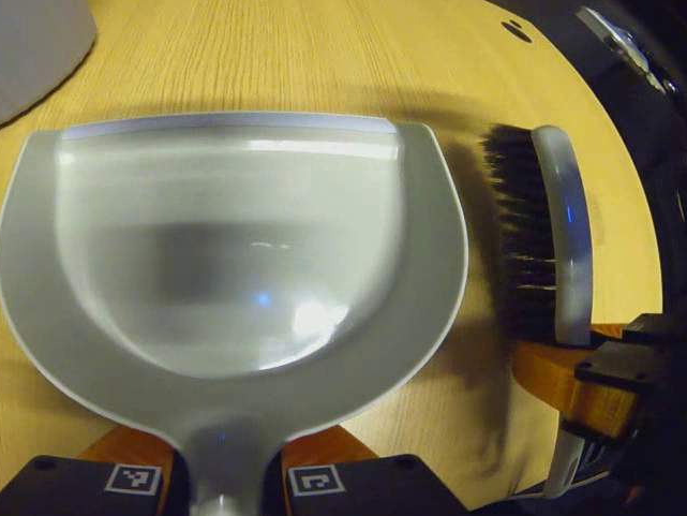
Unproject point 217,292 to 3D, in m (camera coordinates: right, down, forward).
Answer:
(-0.051, 0.016, 0.131)

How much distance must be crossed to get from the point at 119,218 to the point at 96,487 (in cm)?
11.9

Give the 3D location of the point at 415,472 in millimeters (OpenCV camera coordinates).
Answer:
(25, 63, 75)

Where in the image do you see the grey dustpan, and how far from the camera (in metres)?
(230, 245), 0.136 metres

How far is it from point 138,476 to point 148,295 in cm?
8.6

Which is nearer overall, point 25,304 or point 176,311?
point 25,304

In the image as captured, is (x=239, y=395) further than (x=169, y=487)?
Yes

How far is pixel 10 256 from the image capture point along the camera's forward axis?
0.270ft

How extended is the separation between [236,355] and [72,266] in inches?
3.26

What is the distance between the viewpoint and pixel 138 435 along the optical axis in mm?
82

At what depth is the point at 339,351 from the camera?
5.29 inches

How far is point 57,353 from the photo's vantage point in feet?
0.28

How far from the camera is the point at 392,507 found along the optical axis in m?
0.06

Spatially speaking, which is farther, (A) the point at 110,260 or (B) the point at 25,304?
(A) the point at 110,260

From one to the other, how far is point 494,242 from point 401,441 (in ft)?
0.42

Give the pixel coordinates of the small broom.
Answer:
[552, 233]

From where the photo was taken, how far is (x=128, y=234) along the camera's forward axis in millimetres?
122

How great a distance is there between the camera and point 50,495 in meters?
0.04

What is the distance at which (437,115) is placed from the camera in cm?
20.0
